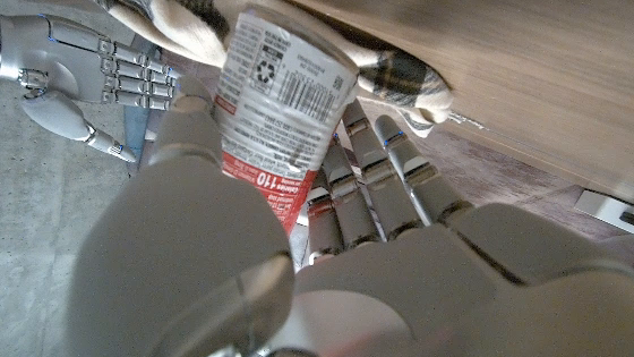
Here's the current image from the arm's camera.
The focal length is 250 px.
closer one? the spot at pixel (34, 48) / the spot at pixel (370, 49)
the spot at pixel (370, 49)
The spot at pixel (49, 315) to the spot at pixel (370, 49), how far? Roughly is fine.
1426 millimeters
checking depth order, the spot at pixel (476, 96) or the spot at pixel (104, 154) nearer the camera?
the spot at pixel (476, 96)
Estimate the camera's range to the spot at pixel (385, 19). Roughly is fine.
159 millimeters
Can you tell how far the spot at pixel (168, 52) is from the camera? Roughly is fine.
860 millimeters
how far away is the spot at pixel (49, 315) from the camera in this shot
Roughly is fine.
968 millimeters
